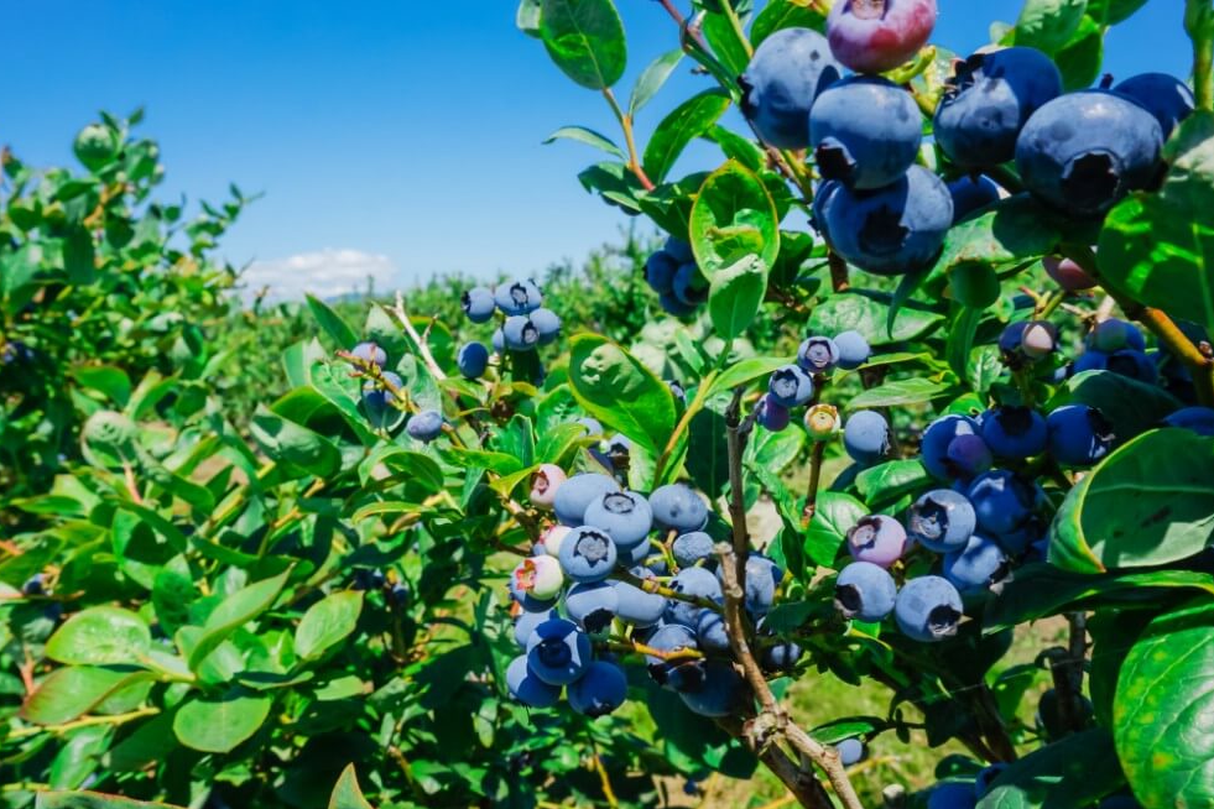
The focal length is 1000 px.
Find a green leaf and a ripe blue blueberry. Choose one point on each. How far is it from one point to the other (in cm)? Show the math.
Green leaf: at (1151, 504), depth ≈ 15.4 cm
Ripe blue blueberry: at (1088, 151), depth ≈ 13.5 cm
Offset across the image ≈ 5.3 cm
Depth offset = 15.4 - 13.5 = 1.9 cm
Distance = sqrt(offset across the image^2 + depth offset^2) = sqrt(5.3^2 + 1.9^2) = 5.6 cm
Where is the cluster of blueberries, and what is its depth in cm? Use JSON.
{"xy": [634, 593], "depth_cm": 19.3}
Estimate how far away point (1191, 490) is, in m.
0.154
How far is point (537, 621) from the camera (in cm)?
21.4
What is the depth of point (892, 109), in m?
0.140
